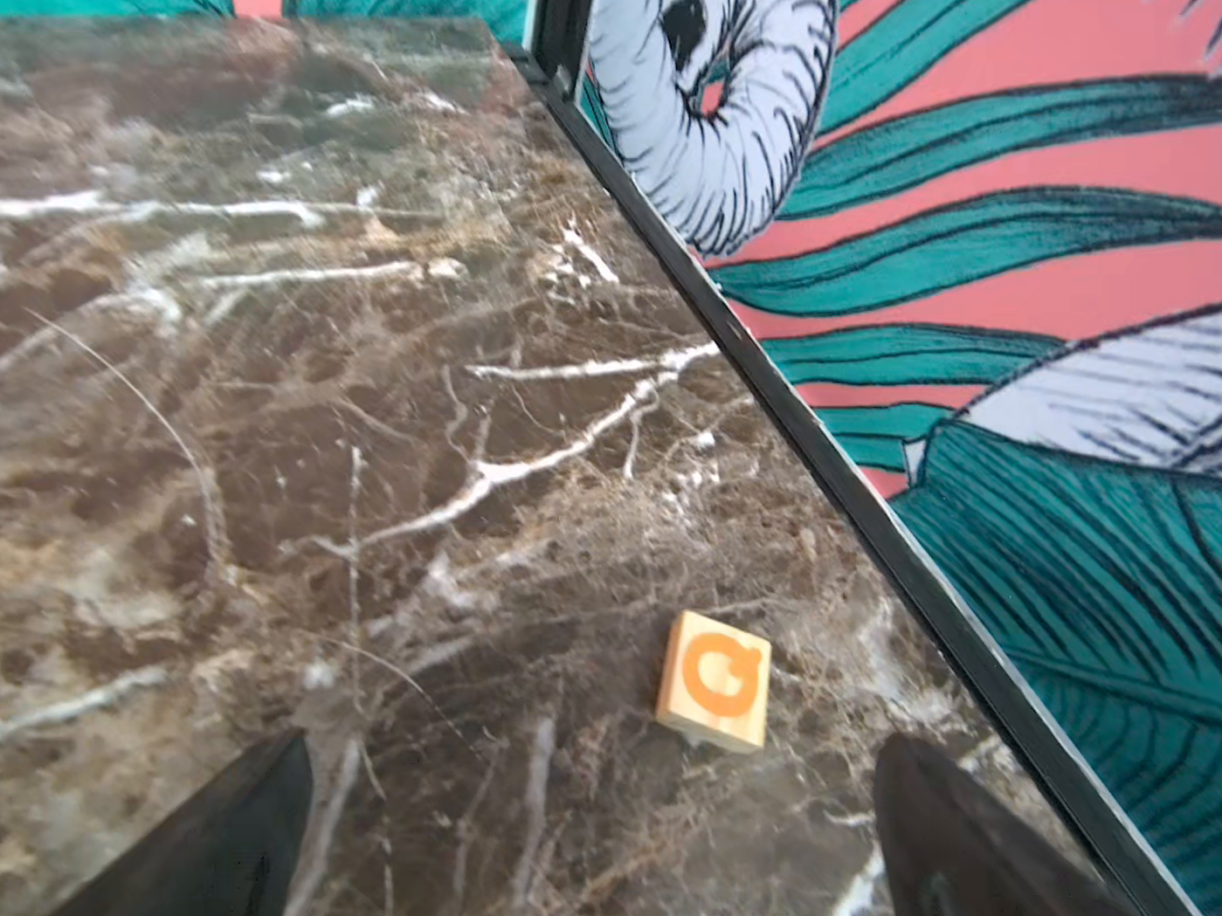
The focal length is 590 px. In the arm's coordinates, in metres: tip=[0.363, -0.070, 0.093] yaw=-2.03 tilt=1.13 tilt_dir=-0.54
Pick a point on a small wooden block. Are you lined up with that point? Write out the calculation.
Small wooden block: pixel (714, 691)
Spot straight below the gripper: (524, 832)
Gap right in the image ≈ 0.052 m
Gap up in the image ≈ 0.032 m
Image right, in the arm's axes = (cos(yaw), sin(yaw)) = (cos(-2.03), sin(-2.03)) = (-0.443, -0.896)
Image up, in the arm's axes = (-sin(yaw), cos(yaw)) = (0.896, -0.443)
Move = gap right · image right + gap up · image up = 0.052 · (-0.443, -0.896) + 0.032 · (0.896, -0.443) = (0.006, -0.061) m
Goal = tip + move = (0.363, -0.070) + (0.006, -0.061) = (0.369, -0.131) m
Length of the move = √(0.006² + (-0.061)²) = 0.061 m
Lined up (within 0.02 m)? 0.061 ≥ 0.02, so no
